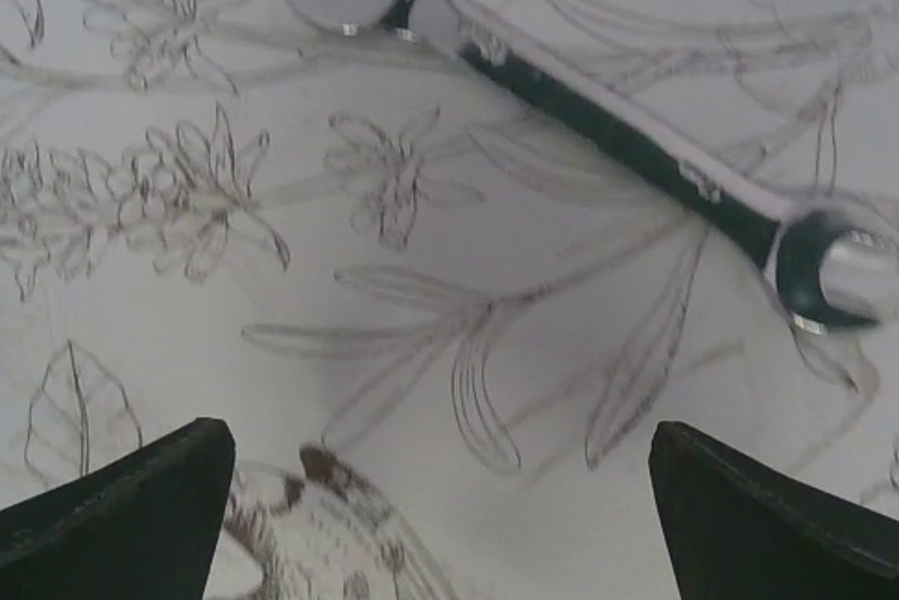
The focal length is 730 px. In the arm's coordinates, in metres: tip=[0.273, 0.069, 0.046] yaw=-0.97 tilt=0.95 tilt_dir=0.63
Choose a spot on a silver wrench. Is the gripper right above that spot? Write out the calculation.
Silver wrench: at (595, 132)
Where the gripper would land: (432, 426)
Gap right in the image ≈ 0.044 m
Gap up in the image ≈ 0.079 m
Image right, in the arm's axes = (cos(yaw), sin(yaw)) = (cos(-0.97), sin(-0.97)) = (0.565, -0.825)
Image up, in the arm's axes = (-sin(yaw), cos(yaw)) = (0.825, 0.565)
Move = gap right × image right + gap up × image up = 0.044 × (0.565, -0.825) + 0.079 × (0.825, 0.565) = (0.090, 0.008) m
New position = tip + move = (0.273, 0.069) + (0.090, 0.008) = (0.363, 0.077) m
Length of the move = √(0.090² + 0.008²) = 0.090 m
Lined up (within 0.02 m)? 0.090 ≥ 0.02, so no
